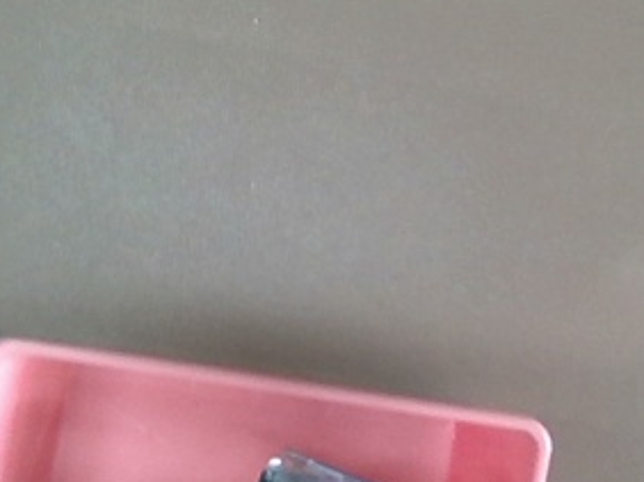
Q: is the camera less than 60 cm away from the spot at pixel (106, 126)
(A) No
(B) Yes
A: B
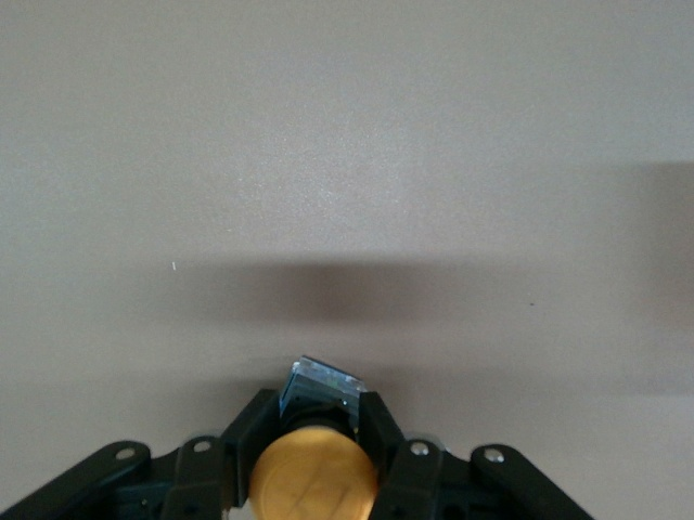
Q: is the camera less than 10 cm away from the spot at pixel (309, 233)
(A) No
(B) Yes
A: A
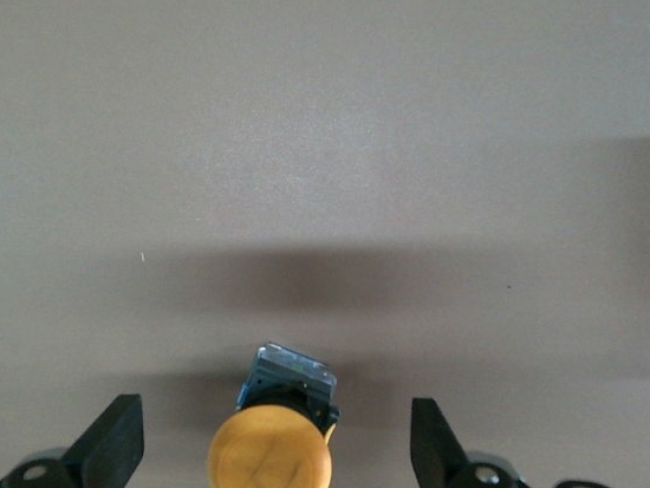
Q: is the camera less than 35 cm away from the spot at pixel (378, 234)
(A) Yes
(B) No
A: A
